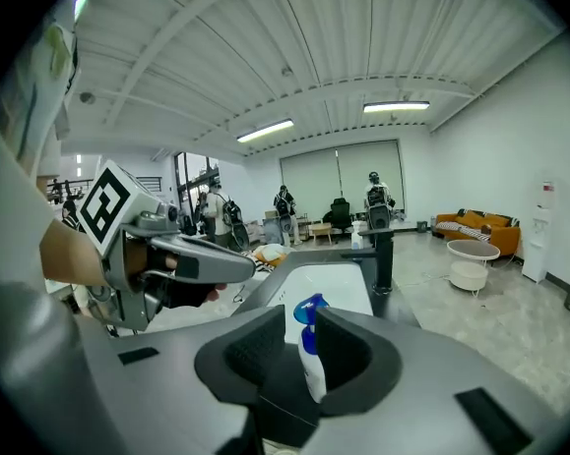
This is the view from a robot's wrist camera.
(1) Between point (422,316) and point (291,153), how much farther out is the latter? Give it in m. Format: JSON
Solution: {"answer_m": 3.35}
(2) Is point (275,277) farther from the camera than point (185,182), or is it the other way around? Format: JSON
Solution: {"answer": "point (185,182)"}
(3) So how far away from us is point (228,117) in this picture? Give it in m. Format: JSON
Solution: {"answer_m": 2.50}
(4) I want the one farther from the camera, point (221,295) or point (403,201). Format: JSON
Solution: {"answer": "point (403,201)"}
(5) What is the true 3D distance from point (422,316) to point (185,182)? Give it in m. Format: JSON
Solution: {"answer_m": 7.37}
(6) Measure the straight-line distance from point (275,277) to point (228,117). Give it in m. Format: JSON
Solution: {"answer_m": 3.20}
